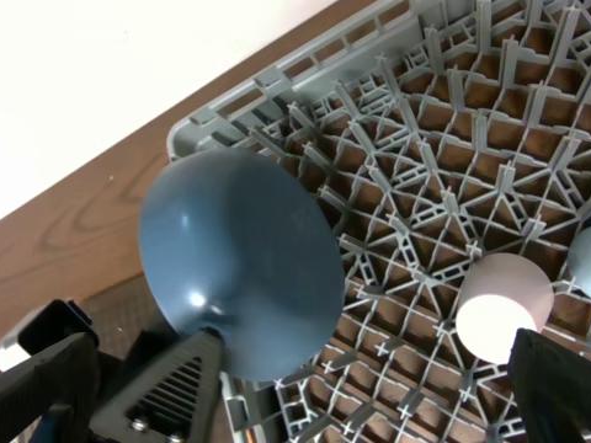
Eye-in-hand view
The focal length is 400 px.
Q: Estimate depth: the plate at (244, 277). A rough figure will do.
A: Close to 9in.
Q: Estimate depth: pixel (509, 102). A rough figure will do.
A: Close to 16in.
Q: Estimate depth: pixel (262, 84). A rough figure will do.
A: Close to 18in.
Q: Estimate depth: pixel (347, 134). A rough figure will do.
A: Close to 19in.
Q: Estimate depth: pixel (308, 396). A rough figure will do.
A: Close to 18in.
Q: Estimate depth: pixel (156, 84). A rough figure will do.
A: Close to 23in.
